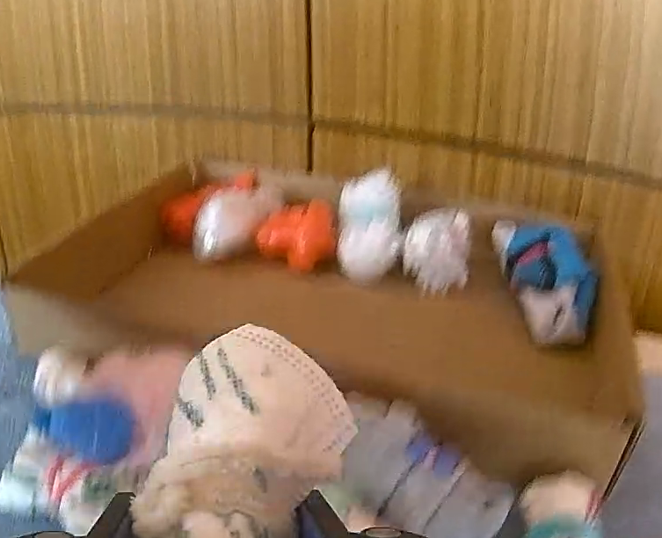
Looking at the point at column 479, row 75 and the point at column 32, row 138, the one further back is the point at column 32, row 138.
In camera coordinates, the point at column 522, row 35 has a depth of 15 inches.
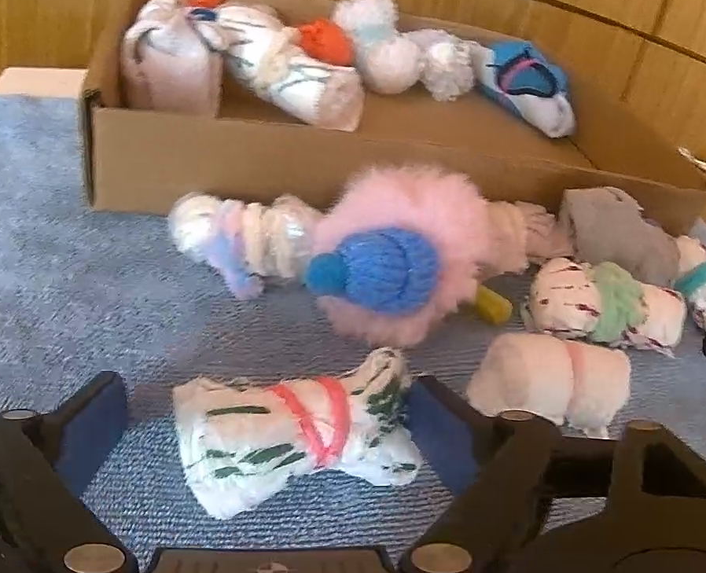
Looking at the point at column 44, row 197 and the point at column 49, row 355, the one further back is the point at column 44, row 197.
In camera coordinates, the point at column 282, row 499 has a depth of 6 inches.
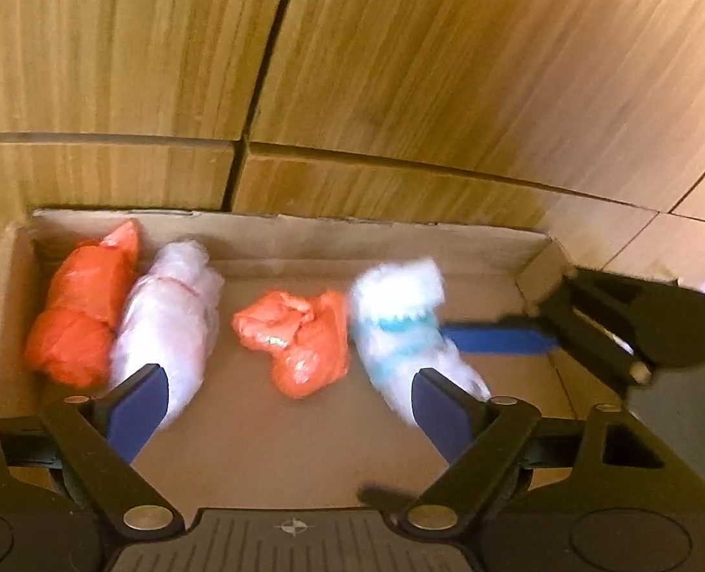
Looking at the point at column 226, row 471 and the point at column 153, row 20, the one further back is the point at column 226, row 471.
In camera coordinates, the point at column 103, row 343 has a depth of 7 inches.
